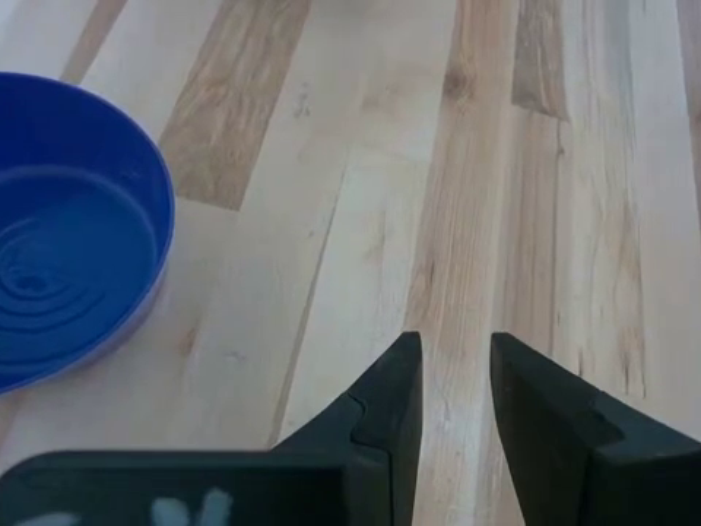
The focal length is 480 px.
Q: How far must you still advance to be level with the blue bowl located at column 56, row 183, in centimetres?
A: 10.6 cm
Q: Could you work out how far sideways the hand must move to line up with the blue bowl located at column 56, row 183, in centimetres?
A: left 16.4 cm
